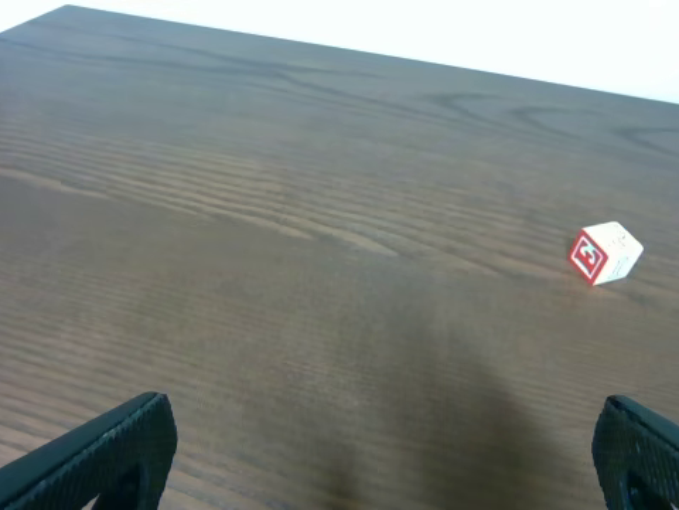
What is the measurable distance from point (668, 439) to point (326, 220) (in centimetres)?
29.1

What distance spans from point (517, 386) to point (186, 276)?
0.215m

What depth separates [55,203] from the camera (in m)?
0.355

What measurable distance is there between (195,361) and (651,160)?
1.445ft

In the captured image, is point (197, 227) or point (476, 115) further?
point (476, 115)

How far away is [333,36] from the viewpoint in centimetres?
58.1

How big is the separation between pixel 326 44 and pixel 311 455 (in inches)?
20.20

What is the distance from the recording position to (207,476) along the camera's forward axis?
0.219 metres

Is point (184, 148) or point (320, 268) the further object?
point (184, 148)

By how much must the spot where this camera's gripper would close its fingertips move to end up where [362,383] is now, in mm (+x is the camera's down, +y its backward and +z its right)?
(37, -158, 6)

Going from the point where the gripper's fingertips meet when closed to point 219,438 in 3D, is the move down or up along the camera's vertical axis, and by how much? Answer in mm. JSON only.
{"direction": "down", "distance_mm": 56}

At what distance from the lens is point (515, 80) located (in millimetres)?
532

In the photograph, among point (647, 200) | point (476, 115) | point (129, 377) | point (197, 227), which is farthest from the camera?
point (476, 115)

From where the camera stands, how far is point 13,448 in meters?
0.229

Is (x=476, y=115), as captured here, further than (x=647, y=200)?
Yes

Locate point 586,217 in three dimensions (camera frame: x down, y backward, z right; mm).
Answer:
(-31, -356, 201)

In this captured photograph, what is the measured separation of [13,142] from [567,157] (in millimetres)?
491

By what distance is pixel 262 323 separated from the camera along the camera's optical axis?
0.920 ft

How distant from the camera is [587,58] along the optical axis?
1.693ft

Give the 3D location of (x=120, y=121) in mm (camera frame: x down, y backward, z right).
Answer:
(-122, -438, -199)

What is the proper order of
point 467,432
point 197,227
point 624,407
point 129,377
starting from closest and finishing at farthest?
point 624,407
point 467,432
point 129,377
point 197,227

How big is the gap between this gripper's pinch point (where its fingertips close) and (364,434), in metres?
0.149

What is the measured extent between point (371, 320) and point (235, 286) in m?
0.090

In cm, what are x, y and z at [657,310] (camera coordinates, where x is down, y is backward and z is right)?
(3.8, -29.0, 21.4)

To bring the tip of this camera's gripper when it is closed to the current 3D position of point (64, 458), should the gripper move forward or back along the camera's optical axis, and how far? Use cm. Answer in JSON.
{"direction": "back", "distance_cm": 2.6}

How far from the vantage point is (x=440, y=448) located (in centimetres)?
22.7

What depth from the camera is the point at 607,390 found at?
24.9 cm
